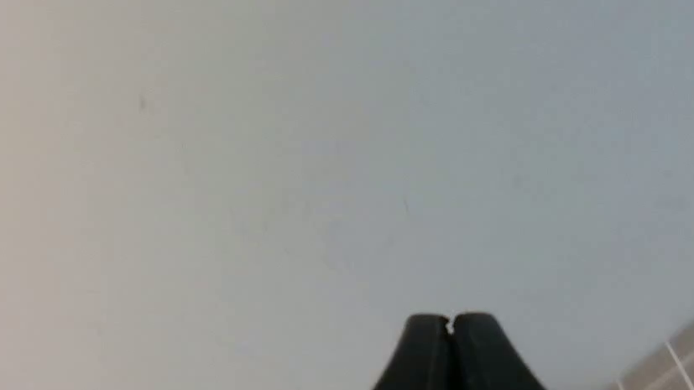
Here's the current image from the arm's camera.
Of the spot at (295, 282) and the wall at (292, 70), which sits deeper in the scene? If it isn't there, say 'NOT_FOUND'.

The spot at (295, 282) lies farther out.

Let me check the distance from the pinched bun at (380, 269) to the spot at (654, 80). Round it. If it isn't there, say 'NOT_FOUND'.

NOT_FOUND

